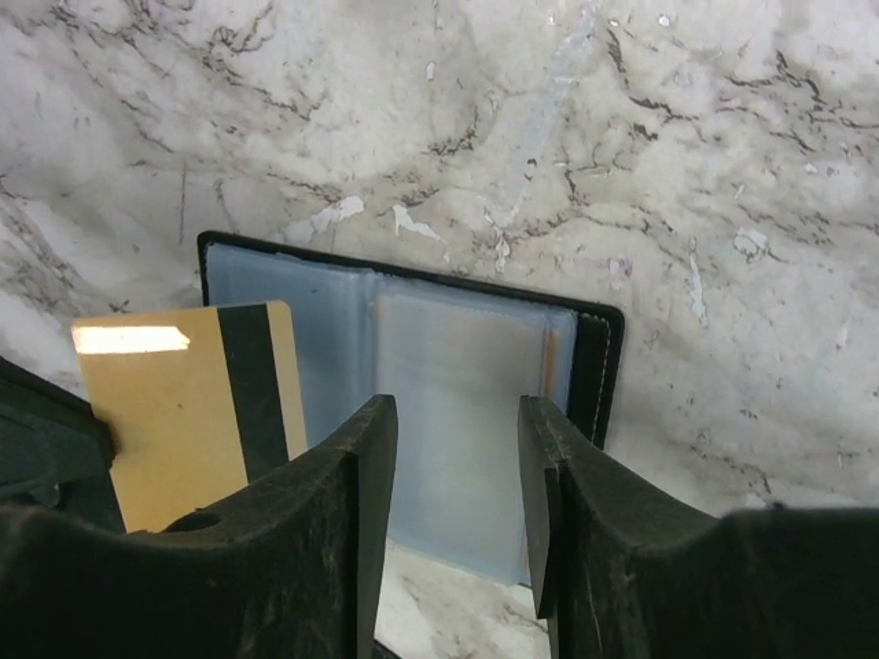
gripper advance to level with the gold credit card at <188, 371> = 0.014 metres
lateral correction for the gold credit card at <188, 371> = left
